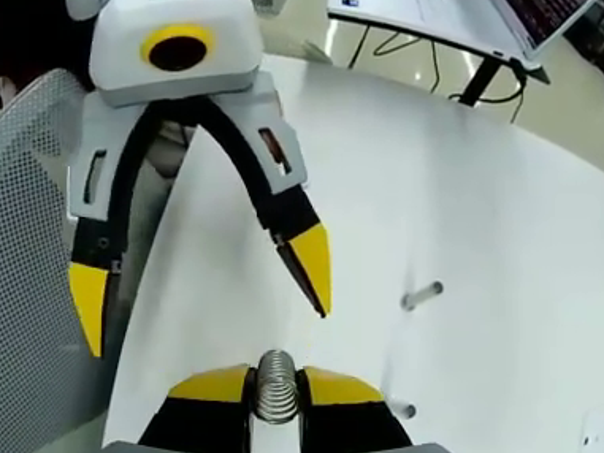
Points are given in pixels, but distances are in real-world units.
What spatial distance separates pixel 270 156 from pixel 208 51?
0.063m

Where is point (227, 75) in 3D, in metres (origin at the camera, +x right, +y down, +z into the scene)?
(-0.032, -0.068, 0.136)

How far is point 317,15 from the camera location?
6.027ft

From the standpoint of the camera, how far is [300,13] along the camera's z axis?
181.0 centimetres

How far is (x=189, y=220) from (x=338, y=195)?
0.507 ft

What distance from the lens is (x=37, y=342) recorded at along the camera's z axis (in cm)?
19.7

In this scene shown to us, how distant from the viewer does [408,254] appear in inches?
13.18

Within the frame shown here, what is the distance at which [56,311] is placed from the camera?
0.711 ft

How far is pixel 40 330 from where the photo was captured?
20.0 centimetres

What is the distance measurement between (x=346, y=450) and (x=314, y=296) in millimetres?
110

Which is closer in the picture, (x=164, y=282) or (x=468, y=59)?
(x=164, y=282)

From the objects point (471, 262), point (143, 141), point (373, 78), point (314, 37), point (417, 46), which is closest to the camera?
point (143, 141)

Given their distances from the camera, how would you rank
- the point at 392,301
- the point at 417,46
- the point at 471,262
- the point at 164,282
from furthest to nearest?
the point at 417,46 > the point at 471,262 > the point at 392,301 > the point at 164,282

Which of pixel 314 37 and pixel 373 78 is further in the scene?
pixel 314 37

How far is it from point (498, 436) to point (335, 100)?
0.447 m

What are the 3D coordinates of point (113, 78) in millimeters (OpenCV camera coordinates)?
(-76, -62, 113)

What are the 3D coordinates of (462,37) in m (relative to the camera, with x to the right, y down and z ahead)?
(0.180, -0.204, 0.296)

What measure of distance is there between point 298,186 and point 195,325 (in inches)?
6.91

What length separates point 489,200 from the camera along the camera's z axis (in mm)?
385

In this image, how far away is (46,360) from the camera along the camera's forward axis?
8.03 inches

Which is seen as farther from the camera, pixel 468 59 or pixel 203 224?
pixel 468 59

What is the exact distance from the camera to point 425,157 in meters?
0.395

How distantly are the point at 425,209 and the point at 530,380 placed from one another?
0.244m
